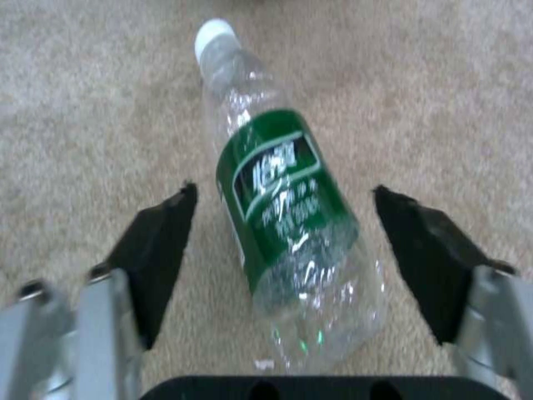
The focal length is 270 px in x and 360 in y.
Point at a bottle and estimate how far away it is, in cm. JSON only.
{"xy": [315, 279], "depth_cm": 10.4}
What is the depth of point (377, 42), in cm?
26.0
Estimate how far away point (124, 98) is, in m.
0.20
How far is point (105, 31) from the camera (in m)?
0.22
